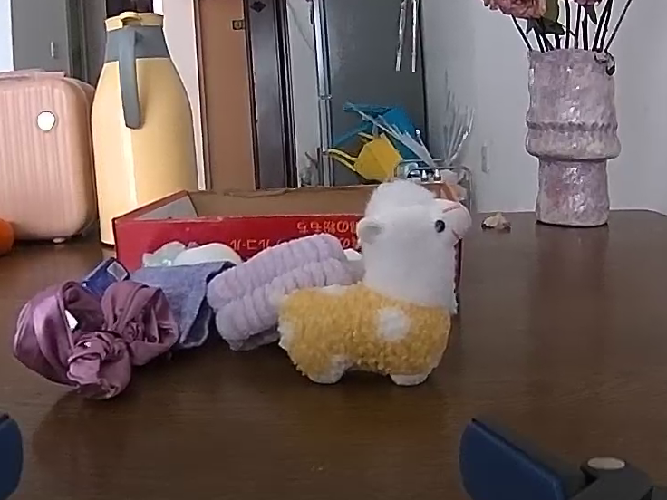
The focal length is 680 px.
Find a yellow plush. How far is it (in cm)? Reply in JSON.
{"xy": [390, 321], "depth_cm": 38.4}
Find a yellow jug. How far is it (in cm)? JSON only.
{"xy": [143, 141], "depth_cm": 85.9}
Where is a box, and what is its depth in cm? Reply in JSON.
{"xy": [249, 223], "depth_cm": 61.1}
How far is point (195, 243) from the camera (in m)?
0.629
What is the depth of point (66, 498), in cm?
29.3
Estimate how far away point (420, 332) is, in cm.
38.2
